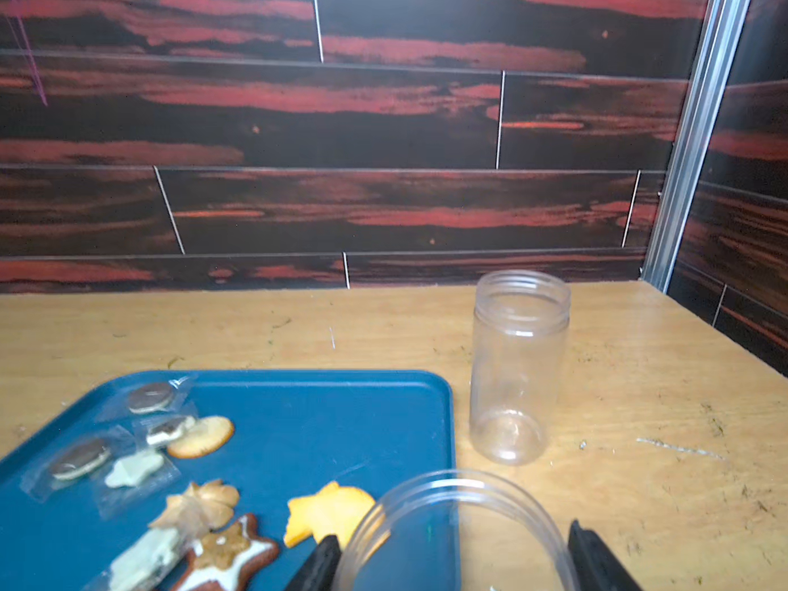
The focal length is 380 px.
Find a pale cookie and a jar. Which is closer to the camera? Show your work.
Pale cookie: at (212, 430), depth ≈ 29.3 cm
Jar: at (522, 300), depth ≈ 25.9 cm
Depths: 25.9 < 29.3
Answer: jar
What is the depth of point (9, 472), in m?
0.26
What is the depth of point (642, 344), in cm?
44.4
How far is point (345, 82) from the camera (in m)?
0.48
